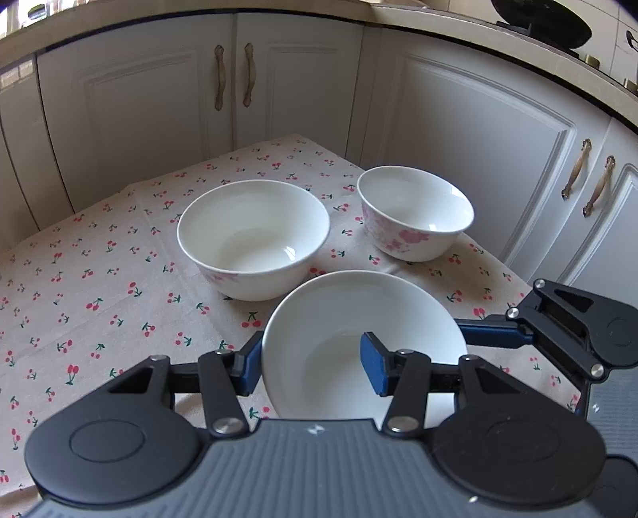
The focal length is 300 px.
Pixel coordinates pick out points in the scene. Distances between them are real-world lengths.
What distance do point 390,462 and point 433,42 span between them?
29.81 inches

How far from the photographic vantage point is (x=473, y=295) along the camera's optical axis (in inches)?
9.57

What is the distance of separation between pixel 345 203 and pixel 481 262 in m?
0.162

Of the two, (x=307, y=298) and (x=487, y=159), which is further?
(x=487, y=159)

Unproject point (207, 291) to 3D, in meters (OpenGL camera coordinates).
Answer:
(-0.087, -0.019, -0.226)

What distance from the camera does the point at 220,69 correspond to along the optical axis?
467mm

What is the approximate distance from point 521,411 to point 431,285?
203 millimetres

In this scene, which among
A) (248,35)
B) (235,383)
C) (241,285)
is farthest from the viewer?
(248,35)

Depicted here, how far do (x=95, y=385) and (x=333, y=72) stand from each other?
2.605 feet

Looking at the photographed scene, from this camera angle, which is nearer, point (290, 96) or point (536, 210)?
point (536, 210)

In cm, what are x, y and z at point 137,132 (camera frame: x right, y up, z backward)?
(-33.5, 25.2, -44.2)

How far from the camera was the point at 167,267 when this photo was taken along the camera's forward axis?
23.9cm

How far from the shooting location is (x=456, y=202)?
0.265 metres

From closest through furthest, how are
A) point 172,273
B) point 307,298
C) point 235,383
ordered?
point 235,383
point 307,298
point 172,273

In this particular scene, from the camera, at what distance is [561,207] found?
45.8 centimetres

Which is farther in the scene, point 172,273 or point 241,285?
point 172,273

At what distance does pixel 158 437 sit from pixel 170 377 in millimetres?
36

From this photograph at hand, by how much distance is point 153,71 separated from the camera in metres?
0.386

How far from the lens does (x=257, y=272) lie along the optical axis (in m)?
0.173

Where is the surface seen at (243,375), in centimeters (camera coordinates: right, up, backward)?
(-2.6, -3.9, -10.1)

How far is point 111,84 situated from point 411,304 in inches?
21.99

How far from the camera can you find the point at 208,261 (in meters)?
0.235

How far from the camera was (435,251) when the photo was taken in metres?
0.242
